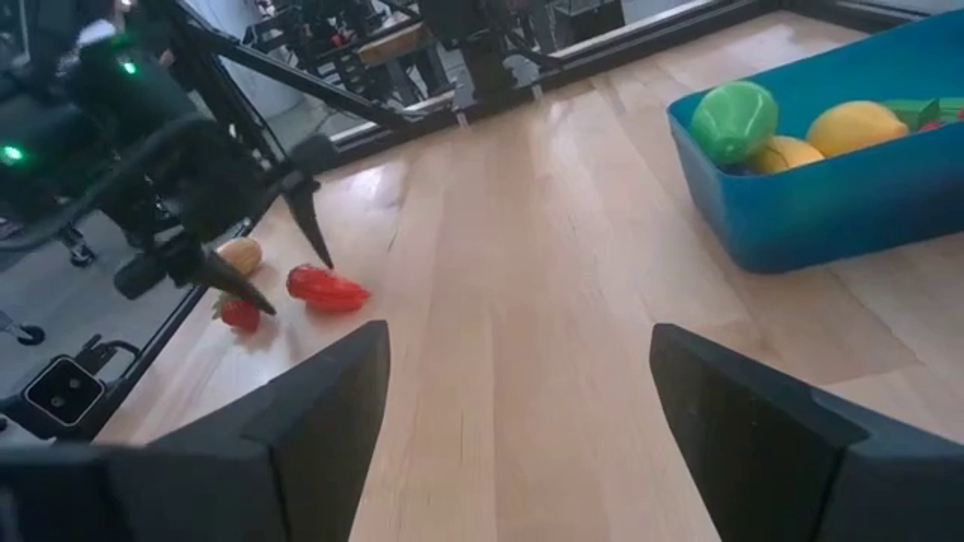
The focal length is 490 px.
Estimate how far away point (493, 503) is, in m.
0.217
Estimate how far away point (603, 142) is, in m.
0.476
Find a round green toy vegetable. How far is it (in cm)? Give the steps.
Pixel: (734, 118)
Edges: (707, 93), (761, 146)
Size in the image = √((761 − 707)² + (146 − 93)²) = 76 px
Physical size ≈ 4.7 cm
Depth = focal length × physical size ÷ size in the image = 490 × 4.7 ÷ 76 = 30.3 cm
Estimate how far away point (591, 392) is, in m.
0.251
